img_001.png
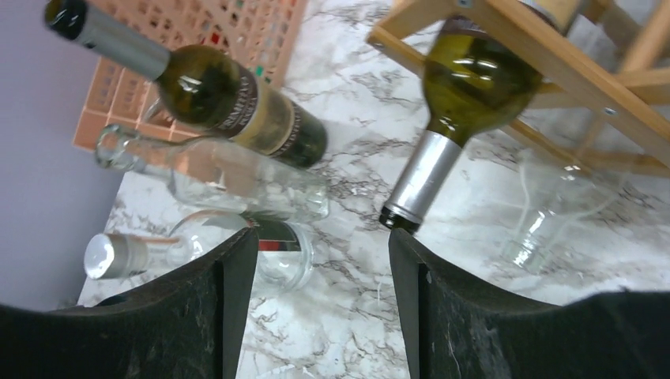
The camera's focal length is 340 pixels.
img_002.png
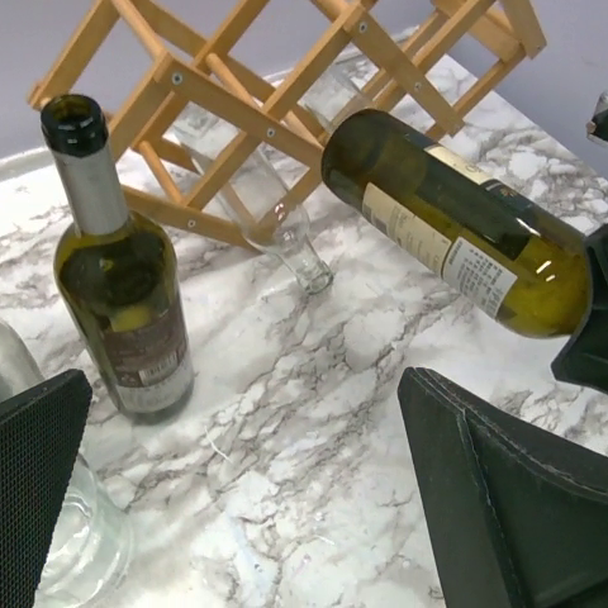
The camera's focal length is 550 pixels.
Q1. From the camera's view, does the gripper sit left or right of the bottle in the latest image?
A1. left

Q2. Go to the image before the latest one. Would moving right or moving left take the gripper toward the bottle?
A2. left

